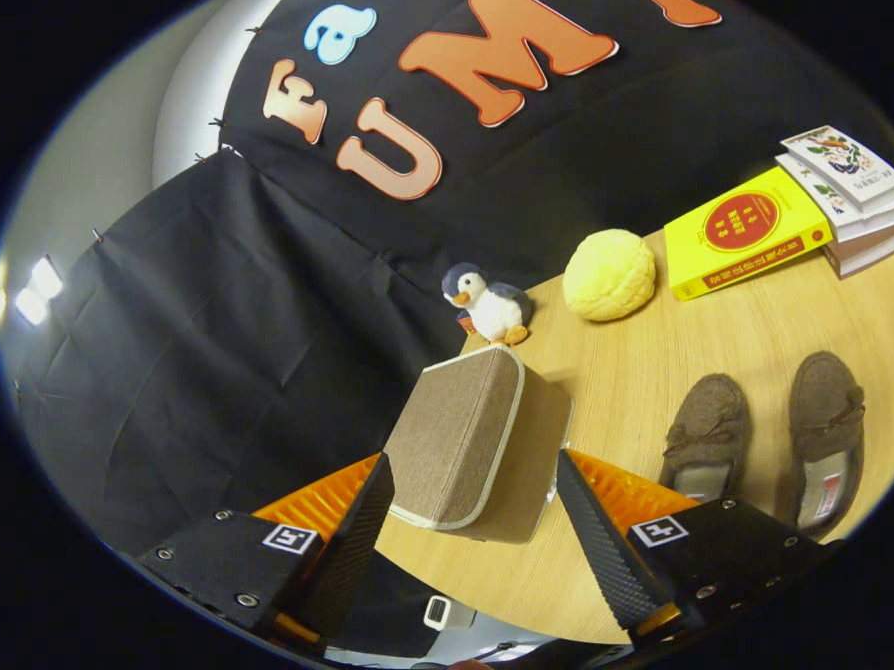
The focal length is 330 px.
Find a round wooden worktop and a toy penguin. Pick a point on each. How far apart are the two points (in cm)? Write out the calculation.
Round wooden worktop: pixel (704, 350), depth ≈ 34.4 cm
Toy penguin: pixel (489, 305), depth ≈ 65.8 cm
Difference in the image plane ≈ 27.5 cm
Depth difference = 65.8 - 34.4 = 31.4 cm
Distance = sqrt(difference in the image plane^2 + depth difference^2) = sqrt(27.5^2 + 31.4^2) = 41.7 cm
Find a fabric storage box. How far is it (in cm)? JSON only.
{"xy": [464, 440], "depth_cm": 30.9}
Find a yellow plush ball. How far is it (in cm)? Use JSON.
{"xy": [609, 274], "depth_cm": 44.6}
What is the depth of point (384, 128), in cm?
64.9
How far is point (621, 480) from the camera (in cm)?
10.4
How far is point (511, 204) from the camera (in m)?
0.727
